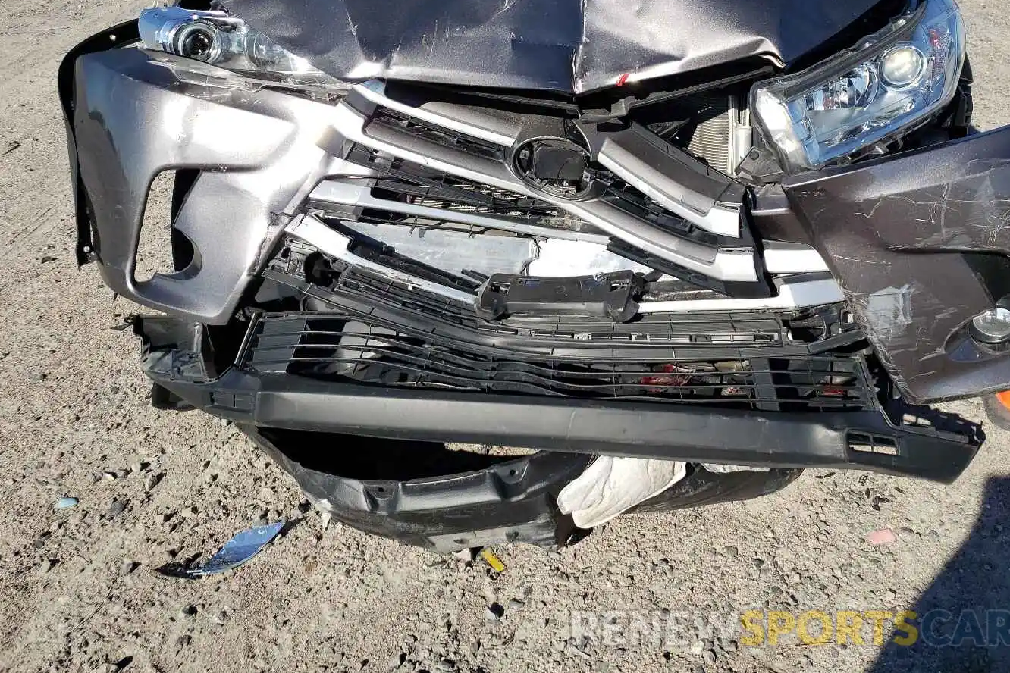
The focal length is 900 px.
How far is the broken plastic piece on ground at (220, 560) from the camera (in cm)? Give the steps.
Edges: (164, 575), (284, 521)
Physical size ≈ 33.3 cm
Size in the image = √((284 - 164)² + (575 - 521)²) = 132 px
Depth = focal length × physical size / size in the image = 900 × 33.3 / 132 = 227.0 cm
